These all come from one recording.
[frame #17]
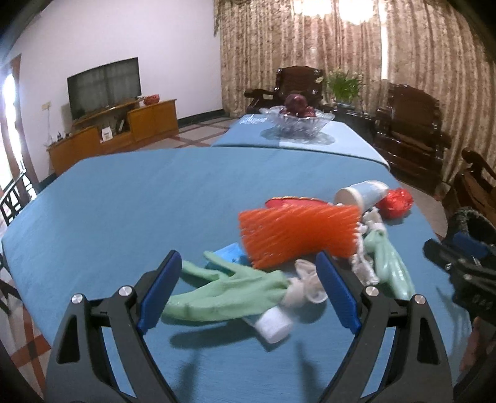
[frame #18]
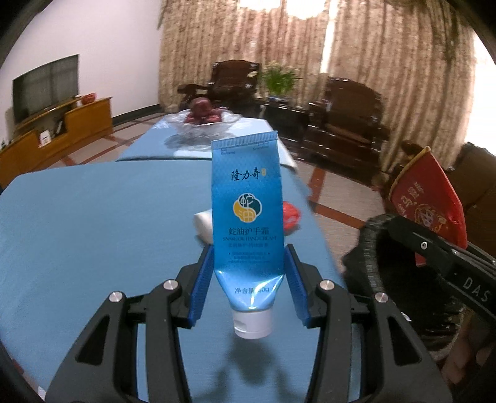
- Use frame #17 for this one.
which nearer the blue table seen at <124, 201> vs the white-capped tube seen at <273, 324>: white-capped tube
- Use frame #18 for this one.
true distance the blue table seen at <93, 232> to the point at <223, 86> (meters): 2.015
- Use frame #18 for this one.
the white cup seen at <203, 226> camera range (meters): 0.256
